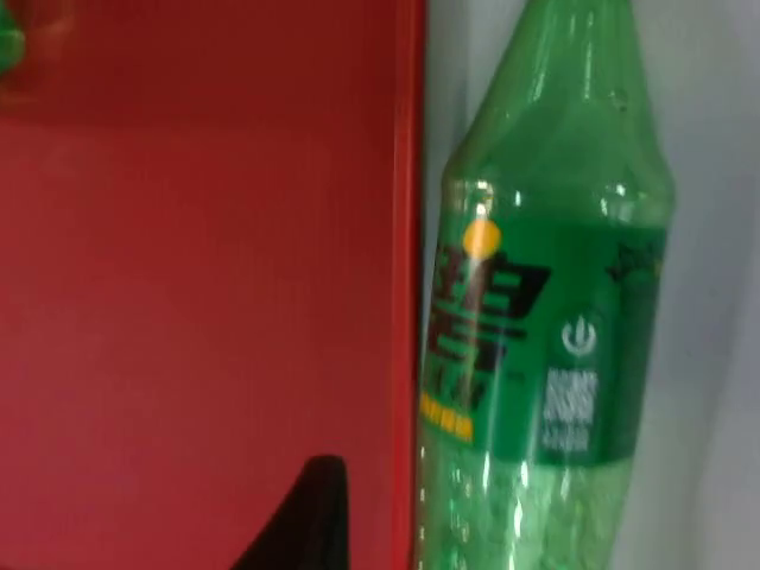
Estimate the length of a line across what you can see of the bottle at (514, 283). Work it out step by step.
Actual size: about 5.8 cm
Endpoints: (434, 274), (657, 300)
Apparent size = sqrt((657 - 434)^2 + (300 - 274)^2) = 225 px
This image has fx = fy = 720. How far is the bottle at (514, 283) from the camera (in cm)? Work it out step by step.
Distance from the camera = focal length * actual size / apparent size = 720 * 5.8 / 225 = 18.6 cm
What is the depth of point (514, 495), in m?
0.185
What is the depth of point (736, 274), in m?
0.222
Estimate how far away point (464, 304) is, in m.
0.189
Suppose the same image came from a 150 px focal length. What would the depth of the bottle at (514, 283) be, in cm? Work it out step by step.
Distance from the camera = focal length * actual size / apparent size = 150 * 5.8 / 225 = 3.9 cm
